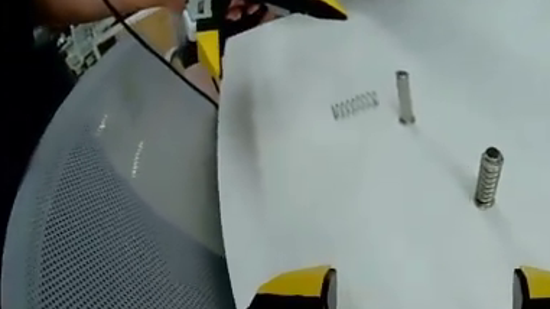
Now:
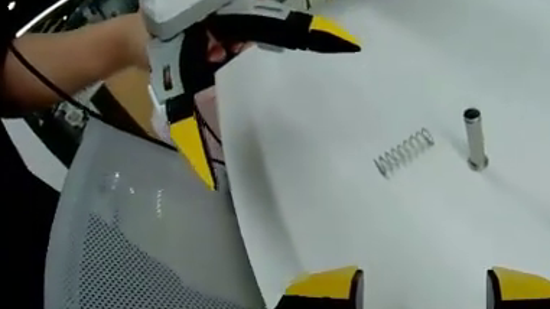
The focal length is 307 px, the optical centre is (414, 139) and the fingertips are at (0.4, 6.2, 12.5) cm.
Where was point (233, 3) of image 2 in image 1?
out of view
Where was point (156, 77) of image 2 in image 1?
[192, 5]
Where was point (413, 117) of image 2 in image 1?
[367, 81]
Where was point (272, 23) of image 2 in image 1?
out of view
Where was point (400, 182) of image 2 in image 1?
[346, 125]
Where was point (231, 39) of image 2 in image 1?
[249, 0]
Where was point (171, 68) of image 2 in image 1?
[204, 2]
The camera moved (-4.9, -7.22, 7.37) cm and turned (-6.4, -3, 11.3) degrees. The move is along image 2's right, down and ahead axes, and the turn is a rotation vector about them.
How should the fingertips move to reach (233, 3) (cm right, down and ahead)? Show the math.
Match in image 1: out of view, so can't triangulate
Estimated depth ≈ 20.9 cm
Right of the camera ≈ -15.5 cm
Down from the camera ≈ -11.6 cm
Offset = (right, down, depth) − fingertips = (-15.5, -11.6, 20.9) − (0.4, 6.2, 12.5) = (-15.9, -17.8, 8.4) cm
Would the fingertips close on that exact spot? no
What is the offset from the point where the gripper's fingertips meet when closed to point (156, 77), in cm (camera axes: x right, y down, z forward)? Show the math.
Match in image 1: (192, 5)
Lens distortion: too large to triangulate
Estimated depth ≈ 15.0 cm
Right of the camera ≈ -17.6 cm
Down from the camera ≈ -4.2 cm
Offset = (right, down, depth) − fingertips = (-17.6, -4.2, 15.0) − (0.4, 6.2, 12.5) = (-18.0, -10.4, 2.5) cm
Would the fingertips close on that exact spot? no
